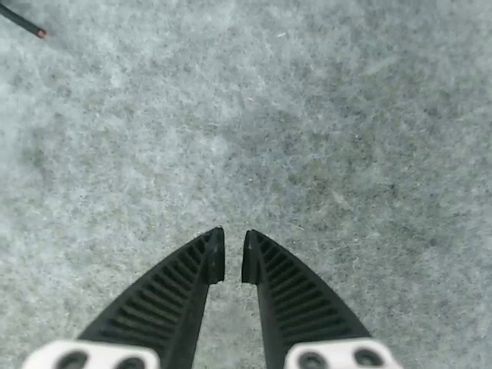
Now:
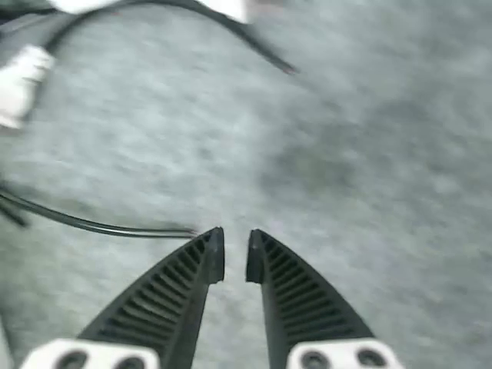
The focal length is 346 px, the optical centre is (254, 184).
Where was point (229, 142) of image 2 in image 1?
out of view
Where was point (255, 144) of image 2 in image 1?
[15, 116]
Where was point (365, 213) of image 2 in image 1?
[147, 183]
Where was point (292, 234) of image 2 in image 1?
[73, 213]
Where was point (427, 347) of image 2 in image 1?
[228, 313]
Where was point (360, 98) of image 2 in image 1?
[121, 57]
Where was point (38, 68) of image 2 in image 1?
out of view
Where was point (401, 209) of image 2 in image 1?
[182, 176]
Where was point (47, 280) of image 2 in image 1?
out of view
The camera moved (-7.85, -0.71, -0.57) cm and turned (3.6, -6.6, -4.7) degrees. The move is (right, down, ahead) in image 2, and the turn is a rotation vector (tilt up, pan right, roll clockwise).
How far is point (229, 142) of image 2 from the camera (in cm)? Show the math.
In image 1: out of view, so can't triangulate
Estimated depth ~ 16.0 cm
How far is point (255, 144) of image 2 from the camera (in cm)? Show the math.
In image 1: (15, 116)
Lens distortion: small
Corrected for the turn = (15, 116) rotated by (-3.6, 6.6, 4.7) degrees = (77, 126)
Parallax in x = 77 - 255 = -178 px
Pixels from centre = 77 - 254 = -177 px
Depth = (focal length * move right - pixels from centre * move ahead) / parallax = (346 * (-7.85) - (-177) * (-0.57)) / (-178) = (-2716.1 - 100.89) / (-178) = -2816.99 / (-178) = 15.8 cm
